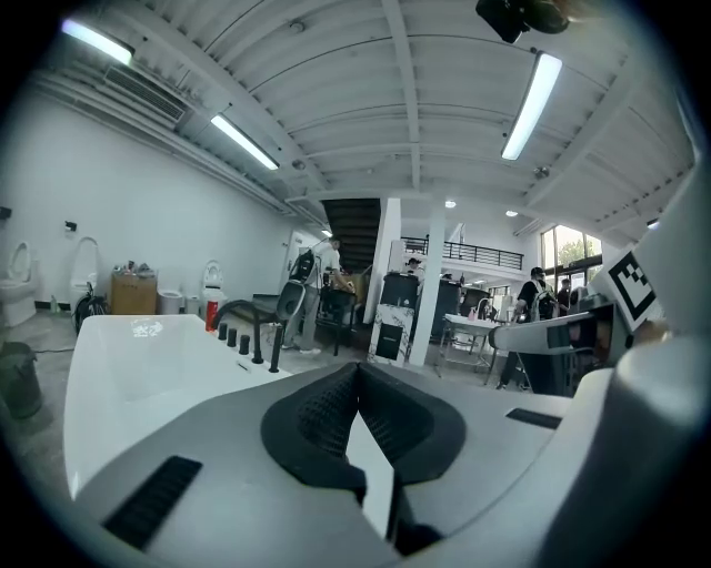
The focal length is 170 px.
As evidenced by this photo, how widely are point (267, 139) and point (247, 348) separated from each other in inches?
141.85

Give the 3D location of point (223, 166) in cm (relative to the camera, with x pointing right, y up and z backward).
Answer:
(-286.2, 242.4, -256.2)

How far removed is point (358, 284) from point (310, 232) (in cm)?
446.2

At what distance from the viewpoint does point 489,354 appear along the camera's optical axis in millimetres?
3212

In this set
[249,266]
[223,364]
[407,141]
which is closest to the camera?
[223,364]

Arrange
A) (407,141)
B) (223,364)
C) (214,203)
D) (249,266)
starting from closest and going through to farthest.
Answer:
(223,364) < (407,141) < (214,203) < (249,266)

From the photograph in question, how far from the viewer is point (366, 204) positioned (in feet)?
13.53

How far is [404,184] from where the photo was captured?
3.27m

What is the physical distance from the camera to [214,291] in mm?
3160

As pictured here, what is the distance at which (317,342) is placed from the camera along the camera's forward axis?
321.4cm

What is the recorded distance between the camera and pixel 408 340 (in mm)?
2499

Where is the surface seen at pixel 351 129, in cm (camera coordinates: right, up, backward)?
(-11.8, 246.5, -216.5)

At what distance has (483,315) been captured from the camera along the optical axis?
294.5 cm

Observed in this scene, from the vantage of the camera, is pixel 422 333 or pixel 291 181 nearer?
pixel 422 333

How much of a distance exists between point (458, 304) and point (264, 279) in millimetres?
5484

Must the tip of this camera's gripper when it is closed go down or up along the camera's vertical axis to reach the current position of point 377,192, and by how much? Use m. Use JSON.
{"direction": "up", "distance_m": 2.057}

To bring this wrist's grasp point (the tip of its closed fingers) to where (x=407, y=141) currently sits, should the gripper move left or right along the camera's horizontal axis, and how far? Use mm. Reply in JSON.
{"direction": "right", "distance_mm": 792}

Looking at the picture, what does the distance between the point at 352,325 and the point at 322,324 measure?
0.61m

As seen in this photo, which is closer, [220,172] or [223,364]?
[223,364]

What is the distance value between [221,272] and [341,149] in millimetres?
3783

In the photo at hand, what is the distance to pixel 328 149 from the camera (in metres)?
2.68

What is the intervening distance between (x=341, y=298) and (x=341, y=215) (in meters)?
2.71

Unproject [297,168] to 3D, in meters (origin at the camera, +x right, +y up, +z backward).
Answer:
(-1.126, 2.066, -2.623)

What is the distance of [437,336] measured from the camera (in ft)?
10.98

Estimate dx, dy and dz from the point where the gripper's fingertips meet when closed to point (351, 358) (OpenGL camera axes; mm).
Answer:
(-133, -1298, -2624)

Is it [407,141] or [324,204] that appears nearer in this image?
[407,141]

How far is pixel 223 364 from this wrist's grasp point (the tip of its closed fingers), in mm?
1176
